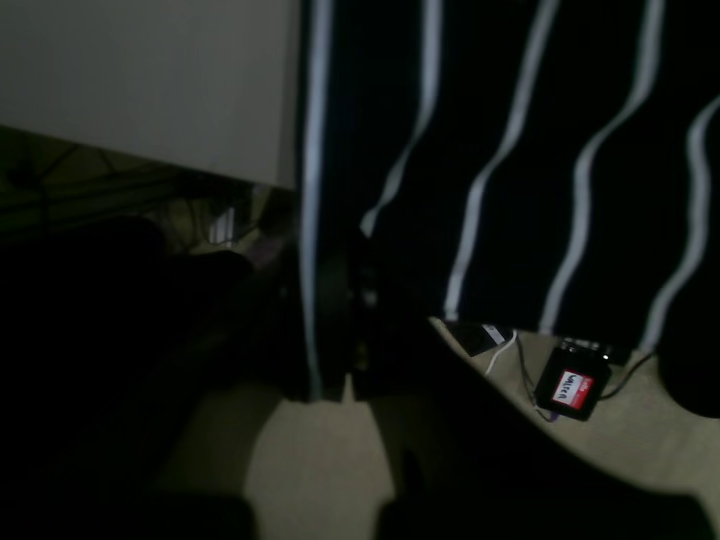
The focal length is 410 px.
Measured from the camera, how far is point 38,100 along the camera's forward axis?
0.616ft

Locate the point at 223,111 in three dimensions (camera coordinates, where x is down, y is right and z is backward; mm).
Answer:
(-67, -58, -168)

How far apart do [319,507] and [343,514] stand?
73mm

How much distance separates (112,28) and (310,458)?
44.48 inches

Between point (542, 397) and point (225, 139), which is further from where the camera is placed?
point (542, 397)

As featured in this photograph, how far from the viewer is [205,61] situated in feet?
0.533

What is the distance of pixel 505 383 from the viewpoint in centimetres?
97.3

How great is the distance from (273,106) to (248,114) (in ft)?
0.038

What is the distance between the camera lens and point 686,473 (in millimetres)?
924

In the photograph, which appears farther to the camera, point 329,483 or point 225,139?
point 329,483

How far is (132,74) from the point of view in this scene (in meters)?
0.172

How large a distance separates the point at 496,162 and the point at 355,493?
3.743 ft

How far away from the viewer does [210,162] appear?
0.178m

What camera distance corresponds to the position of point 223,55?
160 mm

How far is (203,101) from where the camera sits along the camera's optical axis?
16.8cm

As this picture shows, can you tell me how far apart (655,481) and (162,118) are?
119.8 centimetres

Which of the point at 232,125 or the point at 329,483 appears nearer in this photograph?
the point at 232,125

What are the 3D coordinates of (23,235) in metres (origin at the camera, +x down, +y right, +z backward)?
(-0.044, -0.425, -0.475)

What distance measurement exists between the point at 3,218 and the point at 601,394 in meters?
1.115

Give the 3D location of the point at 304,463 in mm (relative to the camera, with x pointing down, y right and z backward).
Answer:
(539, -155, -1115)

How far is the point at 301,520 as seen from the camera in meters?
1.164
